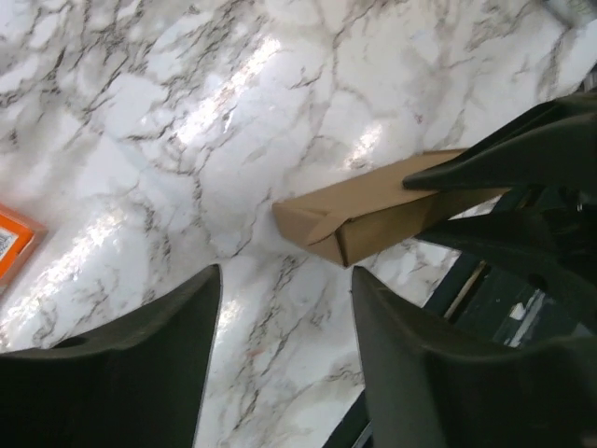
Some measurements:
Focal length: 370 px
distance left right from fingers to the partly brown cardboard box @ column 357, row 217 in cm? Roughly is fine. The lateral shift required before the jaws line up with the partly brown cardboard box @ column 357, row 217 is 3 cm to the right.
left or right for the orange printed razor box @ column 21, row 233 To reach the orange printed razor box @ column 21, row 233, the hand has to go left.
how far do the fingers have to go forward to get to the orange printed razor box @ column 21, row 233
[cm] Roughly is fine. The orange printed razor box @ column 21, row 233 lies ahead of the gripper tips, along the gripper axis, by 4 cm.
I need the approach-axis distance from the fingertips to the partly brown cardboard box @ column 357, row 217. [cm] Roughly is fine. Along the gripper's pointing direction, the partly brown cardboard box @ column 357, row 217 lies ahead of the fingertips by 3 cm.
